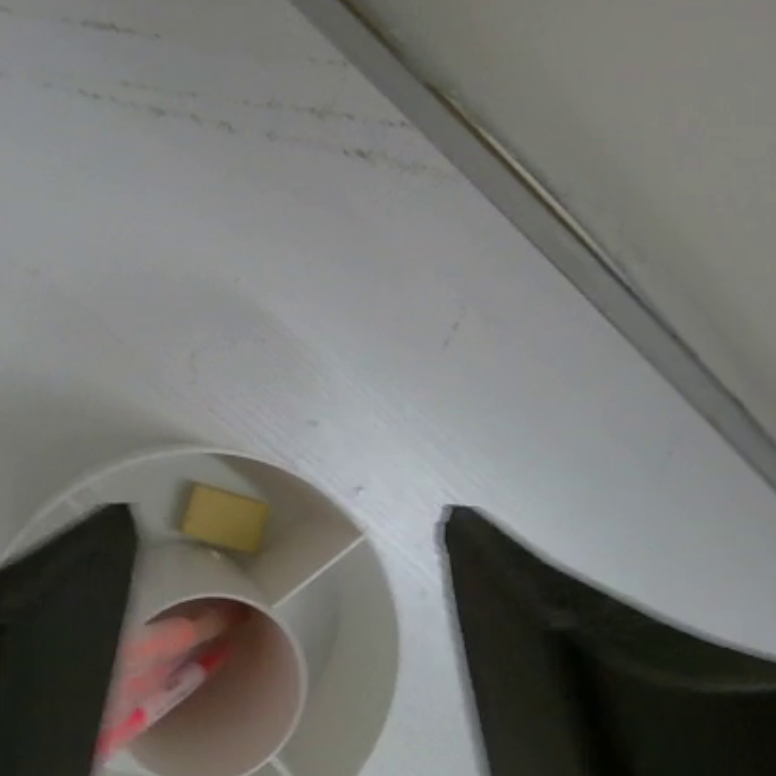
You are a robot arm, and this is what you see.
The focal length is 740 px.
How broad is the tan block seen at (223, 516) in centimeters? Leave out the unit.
2.3
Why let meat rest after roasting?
Resting helps the meat hold on to its juices when it is cut.
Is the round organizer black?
No, it's white.
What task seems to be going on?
The gripper seems to be reaching over a round divided organizer, perhaps to pick up or put away something in it.
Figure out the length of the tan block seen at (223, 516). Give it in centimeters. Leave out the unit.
3.3
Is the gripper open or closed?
The gripper is open.
